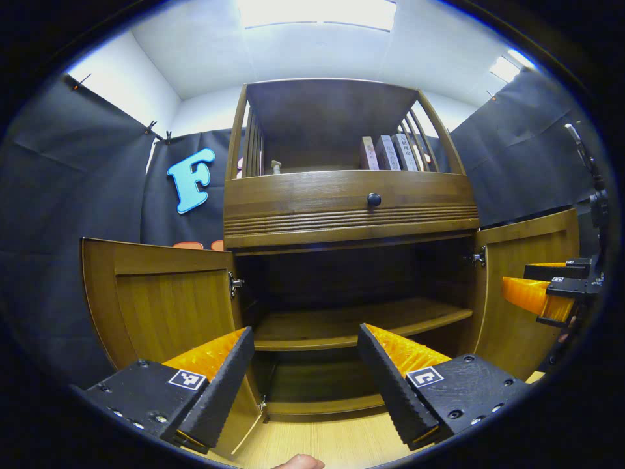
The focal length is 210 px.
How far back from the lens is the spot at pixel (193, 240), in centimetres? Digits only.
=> 77.7
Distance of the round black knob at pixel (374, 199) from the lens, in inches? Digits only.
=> 13.7
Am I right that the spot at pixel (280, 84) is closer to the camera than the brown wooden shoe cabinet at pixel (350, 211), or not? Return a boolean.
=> false
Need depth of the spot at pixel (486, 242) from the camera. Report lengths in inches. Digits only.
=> 12.3
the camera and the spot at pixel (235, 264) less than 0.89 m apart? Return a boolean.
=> true
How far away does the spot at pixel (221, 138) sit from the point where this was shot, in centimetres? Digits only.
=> 88.3
